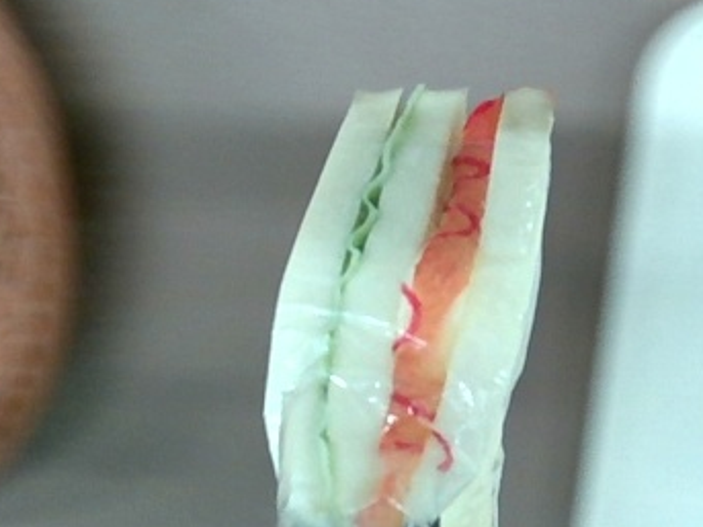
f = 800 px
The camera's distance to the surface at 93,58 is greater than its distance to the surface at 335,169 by 14cm.
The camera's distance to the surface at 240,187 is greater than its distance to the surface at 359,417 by 18cm.
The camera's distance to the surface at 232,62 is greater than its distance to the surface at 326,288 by 16cm.
